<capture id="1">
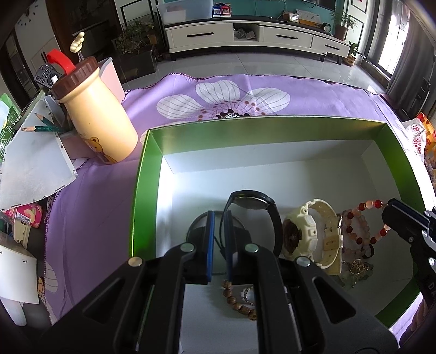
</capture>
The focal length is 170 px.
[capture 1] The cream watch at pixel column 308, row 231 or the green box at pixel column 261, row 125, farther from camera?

green box

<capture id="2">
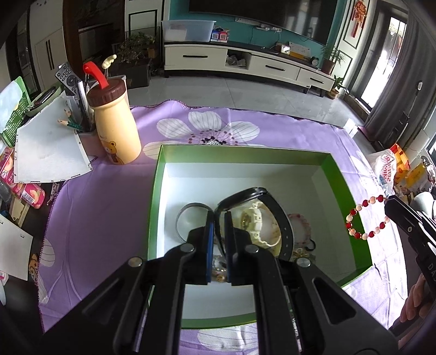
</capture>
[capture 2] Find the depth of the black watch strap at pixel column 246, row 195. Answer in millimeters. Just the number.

113

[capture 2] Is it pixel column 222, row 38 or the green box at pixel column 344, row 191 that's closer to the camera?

green box at pixel column 344, row 191

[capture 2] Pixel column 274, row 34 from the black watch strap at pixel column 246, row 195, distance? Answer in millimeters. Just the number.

2113

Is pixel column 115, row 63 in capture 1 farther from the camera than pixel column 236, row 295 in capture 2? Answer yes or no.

Yes

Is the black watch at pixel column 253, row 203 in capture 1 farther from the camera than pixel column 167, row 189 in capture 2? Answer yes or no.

No

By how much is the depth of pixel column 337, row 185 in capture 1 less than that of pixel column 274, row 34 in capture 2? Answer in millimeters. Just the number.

1183

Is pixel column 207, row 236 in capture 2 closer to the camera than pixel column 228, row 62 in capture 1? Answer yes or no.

Yes

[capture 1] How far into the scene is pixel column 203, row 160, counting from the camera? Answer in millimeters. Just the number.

167

